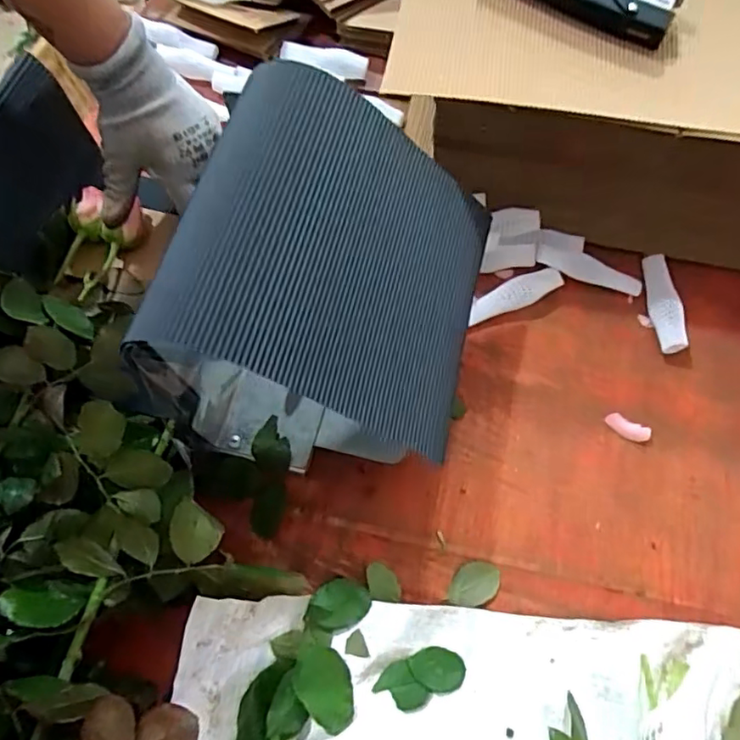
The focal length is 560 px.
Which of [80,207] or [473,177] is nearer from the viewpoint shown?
[80,207]

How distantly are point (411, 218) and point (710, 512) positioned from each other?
0.337 meters

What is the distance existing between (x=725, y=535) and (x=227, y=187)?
0.487 meters

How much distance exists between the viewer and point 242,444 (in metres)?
0.452

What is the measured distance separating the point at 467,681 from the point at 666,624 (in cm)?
14.8

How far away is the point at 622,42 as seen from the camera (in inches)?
17.73

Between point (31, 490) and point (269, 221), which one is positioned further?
point (269, 221)

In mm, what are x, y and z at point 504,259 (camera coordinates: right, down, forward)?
(127, -105, 529)

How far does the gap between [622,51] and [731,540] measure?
40.0cm

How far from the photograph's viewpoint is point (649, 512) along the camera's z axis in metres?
0.446

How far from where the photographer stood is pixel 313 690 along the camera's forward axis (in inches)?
14.54

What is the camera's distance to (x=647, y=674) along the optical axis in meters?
0.386

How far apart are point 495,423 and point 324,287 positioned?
0.613 ft

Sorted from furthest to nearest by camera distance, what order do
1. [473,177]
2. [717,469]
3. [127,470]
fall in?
[473,177] → [717,469] → [127,470]

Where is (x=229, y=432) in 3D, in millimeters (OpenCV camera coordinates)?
(-116, 52, 461)

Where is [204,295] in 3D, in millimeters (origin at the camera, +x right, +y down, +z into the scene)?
(-140, -63, 476)

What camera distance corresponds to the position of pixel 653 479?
45.6cm

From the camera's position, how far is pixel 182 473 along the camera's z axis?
40.0 centimetres

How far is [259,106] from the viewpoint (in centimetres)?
41.0

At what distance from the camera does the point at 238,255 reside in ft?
1.543

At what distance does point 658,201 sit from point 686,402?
17.8 centimetres

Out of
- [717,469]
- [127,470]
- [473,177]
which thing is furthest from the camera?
[473,177]

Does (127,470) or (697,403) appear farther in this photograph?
(697,403)
